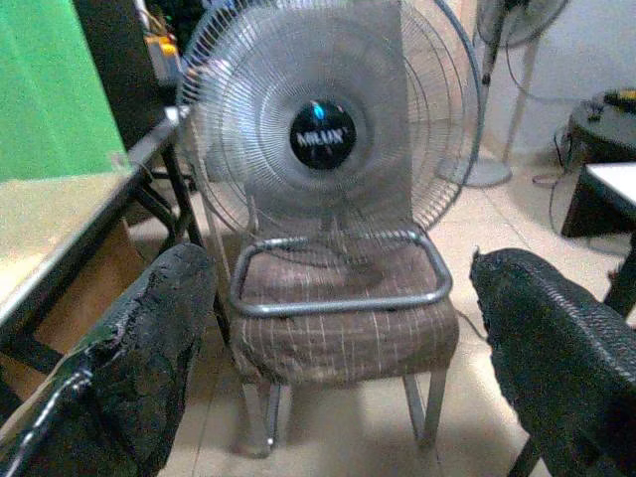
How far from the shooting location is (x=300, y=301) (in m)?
0.69

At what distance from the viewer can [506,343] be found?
0.279ft

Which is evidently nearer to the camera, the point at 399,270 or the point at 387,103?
the point at 387,103

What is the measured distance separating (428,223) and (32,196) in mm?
546

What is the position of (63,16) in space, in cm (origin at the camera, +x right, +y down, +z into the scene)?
(-28.3, -24.1, 44.6)

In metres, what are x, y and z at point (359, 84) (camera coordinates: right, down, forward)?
(0.052, -0.191, 0.515)

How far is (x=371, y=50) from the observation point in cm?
50.3

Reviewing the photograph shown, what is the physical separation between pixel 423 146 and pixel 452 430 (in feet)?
2.06

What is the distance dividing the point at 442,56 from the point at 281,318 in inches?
17.87

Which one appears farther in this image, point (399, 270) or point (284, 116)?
point (399, 270)

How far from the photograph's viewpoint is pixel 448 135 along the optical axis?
0.55 metres

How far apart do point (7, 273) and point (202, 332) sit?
0.38 m

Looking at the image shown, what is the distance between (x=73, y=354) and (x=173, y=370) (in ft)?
0.07

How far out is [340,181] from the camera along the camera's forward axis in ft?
1.84

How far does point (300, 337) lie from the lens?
64.8 cm

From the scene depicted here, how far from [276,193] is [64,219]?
0.879ft

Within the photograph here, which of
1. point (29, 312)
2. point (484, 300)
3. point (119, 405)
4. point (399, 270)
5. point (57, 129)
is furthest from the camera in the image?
point (399, 270)

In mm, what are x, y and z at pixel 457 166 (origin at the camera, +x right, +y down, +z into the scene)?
(197, -95, 569)

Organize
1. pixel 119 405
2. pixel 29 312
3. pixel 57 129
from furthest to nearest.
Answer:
pixel 57 129 → pixel 29 312 → pixel 119 405

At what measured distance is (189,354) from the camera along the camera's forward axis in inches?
3.28

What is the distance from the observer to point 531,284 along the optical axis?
0.252ft

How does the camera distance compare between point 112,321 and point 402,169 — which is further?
point 402,169

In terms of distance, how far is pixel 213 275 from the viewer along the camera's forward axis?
3.95 inches
